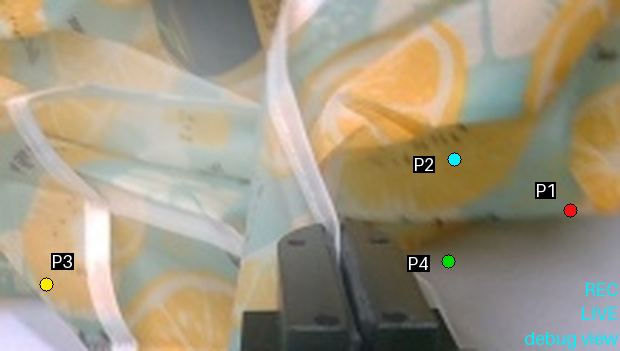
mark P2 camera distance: 15.3 cm
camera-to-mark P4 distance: 17.7 cm
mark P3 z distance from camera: 17.1 cm
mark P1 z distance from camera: 15.7 cm
